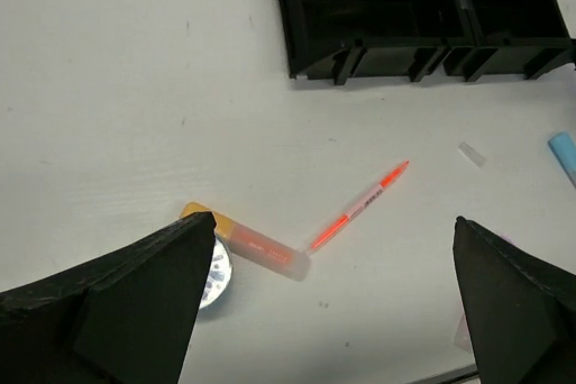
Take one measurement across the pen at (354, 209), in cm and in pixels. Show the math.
Actual size ≈ 14.2 cm
Endpoints: (306, 253), (409, 161)
Size in pixels = √((409 − 306)² + (253 − 161)²) = 138 px
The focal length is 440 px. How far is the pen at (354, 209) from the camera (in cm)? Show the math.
Distance from the camera = focal length × actual size / size in pixels = 440 × 14.2 / 138 = 45.3 cm
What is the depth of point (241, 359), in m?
0.363
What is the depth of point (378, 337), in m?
0.400
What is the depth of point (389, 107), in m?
0.475
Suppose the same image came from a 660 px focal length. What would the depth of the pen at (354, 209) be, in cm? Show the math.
Distance from the camera = focal length × actual size / size in pixels = 660 × 14.2 / 138 = 67.9 cm
